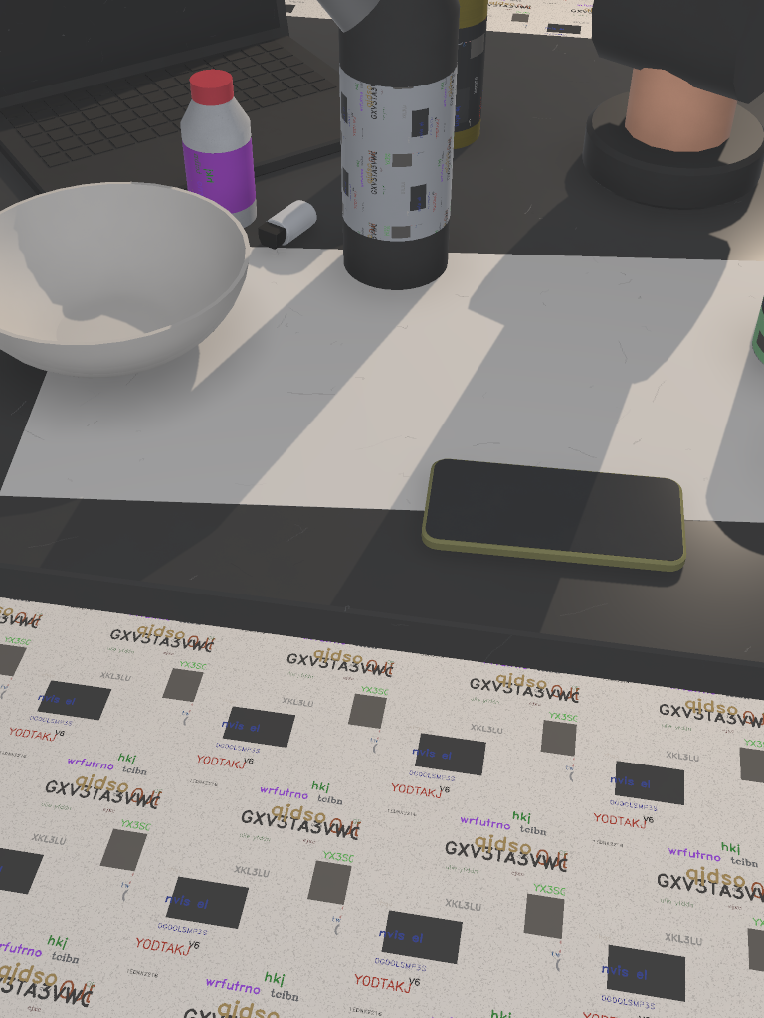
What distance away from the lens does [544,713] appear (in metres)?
1.56

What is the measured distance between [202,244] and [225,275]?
0.04m

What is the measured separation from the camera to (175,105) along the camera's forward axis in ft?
3.44

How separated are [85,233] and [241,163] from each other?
12.4 cm

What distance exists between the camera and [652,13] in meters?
0.88

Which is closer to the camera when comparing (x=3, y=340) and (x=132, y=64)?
(x=3, y=340)

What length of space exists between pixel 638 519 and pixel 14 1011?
3.092ft

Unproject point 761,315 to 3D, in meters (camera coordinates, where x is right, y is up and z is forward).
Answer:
(0.245, 0.125, 0.802)

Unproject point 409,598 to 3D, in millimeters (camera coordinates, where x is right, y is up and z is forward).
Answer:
(15, -48, 666)

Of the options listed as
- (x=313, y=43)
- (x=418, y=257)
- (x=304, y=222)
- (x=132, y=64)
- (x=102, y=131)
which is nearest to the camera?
(x=418, y=257)

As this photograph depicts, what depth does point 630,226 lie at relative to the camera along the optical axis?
93.9 centimetres

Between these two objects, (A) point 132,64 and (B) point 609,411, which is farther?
(A) point 132,64

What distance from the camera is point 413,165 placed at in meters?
0.81

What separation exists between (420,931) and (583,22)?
2.45 meters

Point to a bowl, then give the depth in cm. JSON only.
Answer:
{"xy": [115, 276], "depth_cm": 87.2}

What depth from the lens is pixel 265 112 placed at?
1.04 m

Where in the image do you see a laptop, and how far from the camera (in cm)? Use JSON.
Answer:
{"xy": [134, 89], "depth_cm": 107.3}

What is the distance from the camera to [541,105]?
3.545 ft

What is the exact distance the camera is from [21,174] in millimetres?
983
